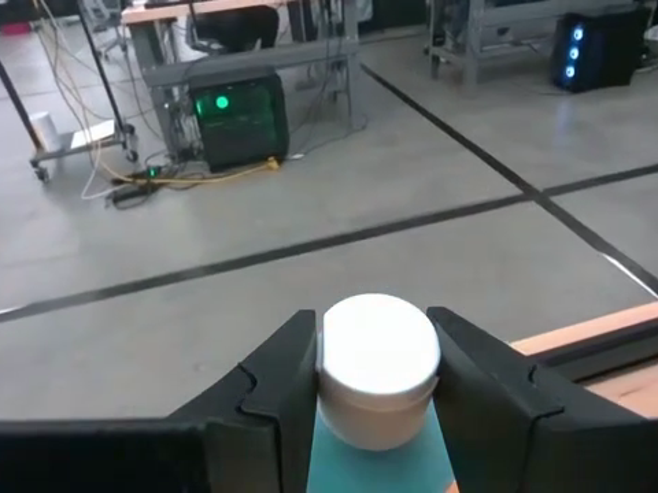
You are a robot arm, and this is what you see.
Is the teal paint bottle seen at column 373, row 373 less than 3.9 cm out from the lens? no
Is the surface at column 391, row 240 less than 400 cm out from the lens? yes
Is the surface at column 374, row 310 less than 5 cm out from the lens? no
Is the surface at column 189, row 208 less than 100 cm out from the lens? no
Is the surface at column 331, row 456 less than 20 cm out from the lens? yes
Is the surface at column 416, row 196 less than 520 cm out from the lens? yes
